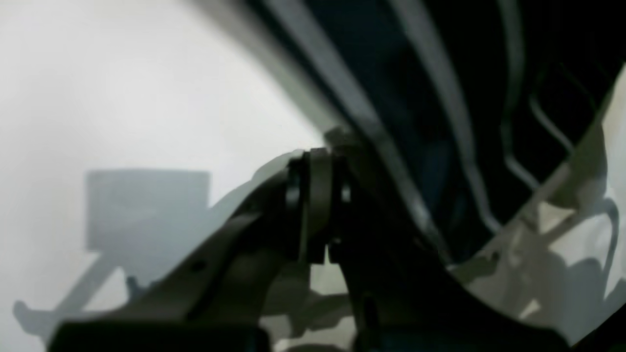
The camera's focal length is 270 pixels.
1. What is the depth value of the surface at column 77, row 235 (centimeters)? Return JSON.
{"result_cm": 11.6}
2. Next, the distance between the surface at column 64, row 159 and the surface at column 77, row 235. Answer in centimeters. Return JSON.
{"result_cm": 3.4}
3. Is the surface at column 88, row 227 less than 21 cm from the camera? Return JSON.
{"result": true}
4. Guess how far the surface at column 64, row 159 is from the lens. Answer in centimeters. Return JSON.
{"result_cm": 10.8}
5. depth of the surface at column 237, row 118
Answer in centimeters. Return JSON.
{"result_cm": 11.8}
